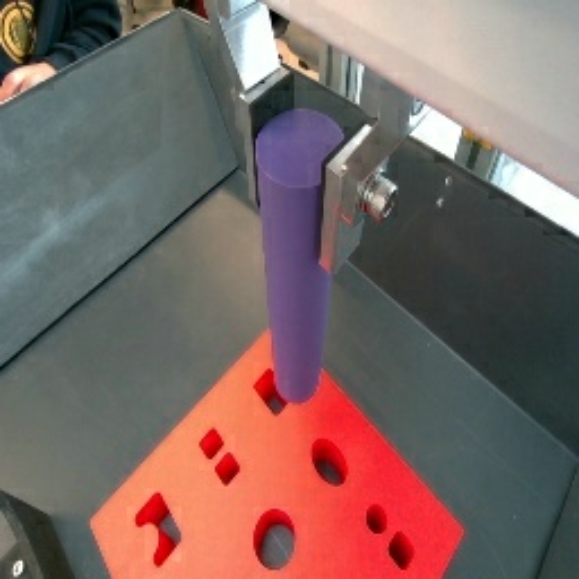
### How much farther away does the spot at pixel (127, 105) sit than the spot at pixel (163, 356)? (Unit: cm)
About 7.7 centimeters.

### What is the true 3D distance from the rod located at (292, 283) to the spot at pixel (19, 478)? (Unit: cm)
Roughly 39.3 centimeters.

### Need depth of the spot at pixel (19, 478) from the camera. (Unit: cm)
It's about 37.4 centimeters away.

